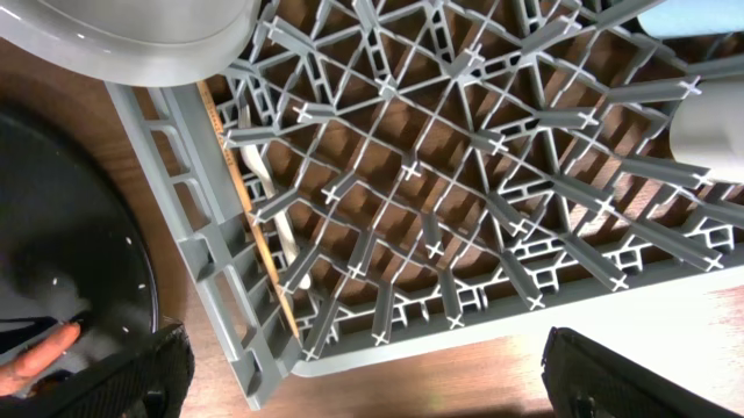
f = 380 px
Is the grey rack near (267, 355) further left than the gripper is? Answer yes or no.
yes
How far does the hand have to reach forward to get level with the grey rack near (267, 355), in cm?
Something like 16 centimetres.
